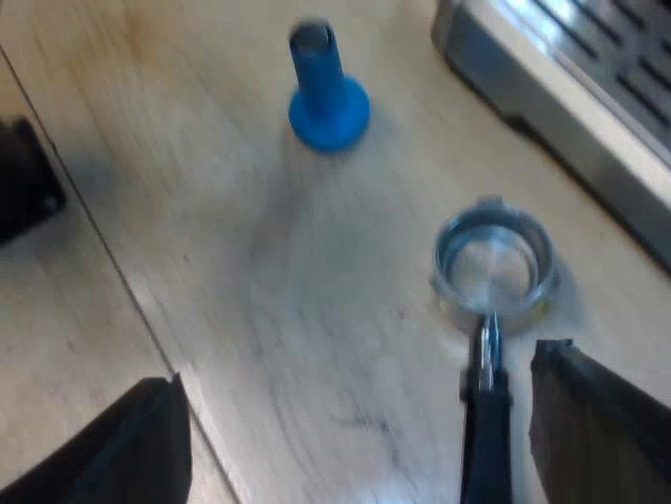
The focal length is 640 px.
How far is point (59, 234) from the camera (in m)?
0.399
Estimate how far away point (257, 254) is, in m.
0.378
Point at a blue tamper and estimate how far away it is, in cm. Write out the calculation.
Pixel: (324, 89)
Edges: (329, 24), (329, 152)
Size in the image = 152 - 24 = 128 px
Real size ≈ 7.6 cm
Distance = focal length * real size / size in the image = 640 * 7.6 / 128 = 38.0 cm
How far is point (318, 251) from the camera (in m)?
0.374
